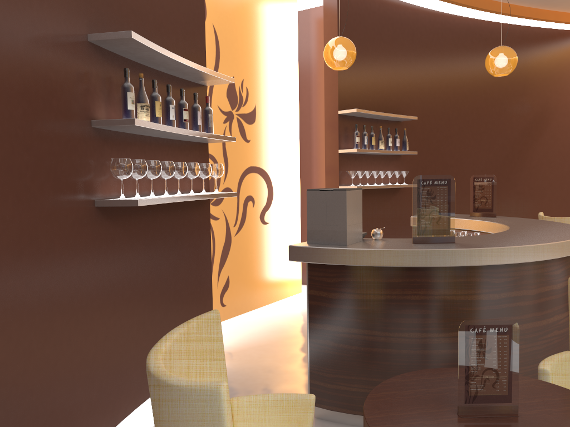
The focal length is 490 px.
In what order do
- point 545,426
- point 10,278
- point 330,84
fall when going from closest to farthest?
point 545,426 → point 10,278 → point 330,84

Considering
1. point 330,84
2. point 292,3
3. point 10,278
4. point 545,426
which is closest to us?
point 545,426

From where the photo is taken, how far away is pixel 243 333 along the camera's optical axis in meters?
4.84

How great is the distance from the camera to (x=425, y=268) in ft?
9.23

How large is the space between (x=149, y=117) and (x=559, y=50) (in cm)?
739

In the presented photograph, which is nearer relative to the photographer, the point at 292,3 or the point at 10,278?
the point at 10,278

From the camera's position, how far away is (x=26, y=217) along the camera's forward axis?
2084 mm

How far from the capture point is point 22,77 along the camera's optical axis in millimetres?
2062

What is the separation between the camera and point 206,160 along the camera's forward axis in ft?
12.7

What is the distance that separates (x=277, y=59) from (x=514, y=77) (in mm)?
3953

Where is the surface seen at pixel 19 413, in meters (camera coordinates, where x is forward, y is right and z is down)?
(2.02, -1.09, 0.82)

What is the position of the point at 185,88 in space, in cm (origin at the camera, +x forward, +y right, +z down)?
(360, -73, -91)

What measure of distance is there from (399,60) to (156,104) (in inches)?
171

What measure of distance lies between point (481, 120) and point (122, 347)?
6.31 m

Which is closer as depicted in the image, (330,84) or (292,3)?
(330,84)

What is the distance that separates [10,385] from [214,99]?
3.63 metres

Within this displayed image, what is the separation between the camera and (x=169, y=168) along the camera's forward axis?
10.2ft

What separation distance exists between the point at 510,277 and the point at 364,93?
367 cm

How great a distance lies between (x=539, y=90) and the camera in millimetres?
7751

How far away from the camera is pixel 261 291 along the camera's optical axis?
5819 mm

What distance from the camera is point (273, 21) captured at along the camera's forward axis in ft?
19.3

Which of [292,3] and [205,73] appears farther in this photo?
[292,3]

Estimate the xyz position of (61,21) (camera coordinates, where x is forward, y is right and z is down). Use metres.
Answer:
(2.35, -1.07, -0.92)
